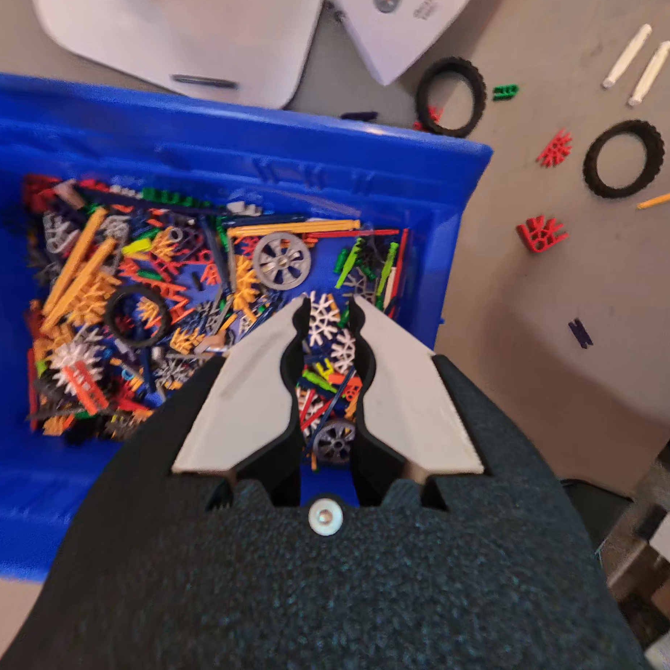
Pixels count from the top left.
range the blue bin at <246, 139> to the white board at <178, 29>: 145 millimetres.
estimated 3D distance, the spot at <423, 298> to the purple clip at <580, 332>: 138 millimetres.
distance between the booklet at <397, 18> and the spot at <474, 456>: 154 millimetres.
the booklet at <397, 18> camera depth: 110 millimetres.
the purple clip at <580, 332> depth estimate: 213 millimetres.
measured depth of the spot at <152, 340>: 203 millimetres.
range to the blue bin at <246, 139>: 113 millimetres.
